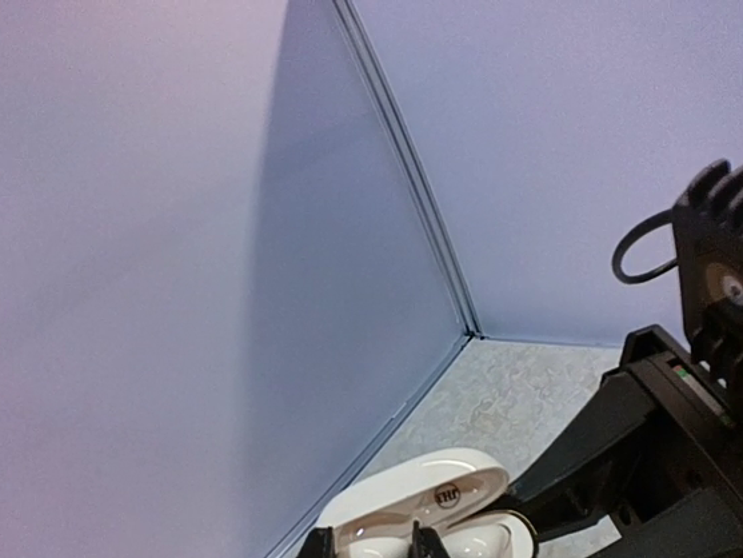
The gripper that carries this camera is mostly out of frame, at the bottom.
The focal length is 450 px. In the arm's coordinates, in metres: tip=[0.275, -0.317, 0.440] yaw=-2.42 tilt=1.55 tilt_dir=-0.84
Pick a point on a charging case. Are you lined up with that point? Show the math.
Charging case: at (438, 490)
Where the gripper would land, going straight down: (372, 549)
Error right in the picture ≈ 0.016 m
Error up in the picture ≈ 0.017 m
Picture right, in the arm's axes = (cos(yaw), sin(yaw)) = (cos(-2.42), sin(-2.42)) = (-0.751, -0.661)
Picture up, in the arm's axes = (-sin(yaw), cos(yaw)) = (0.661, -0.751)
Move = error right × picture right + error up × picture up = 0.016 × (-0.751, -0.661) + 0.017 × (0.661, -0.751) = (-0.001, -0.023) m
Target = tip + move = (0.275, -0.317) + (-0.001, -0.023) = (0.274, -0.340) m
Length of the move = √((-0.001)² + (-0.023)²) = 0.023 m
Lined up (within 0.02 m)? 0.023 ≥ 0.02, so no
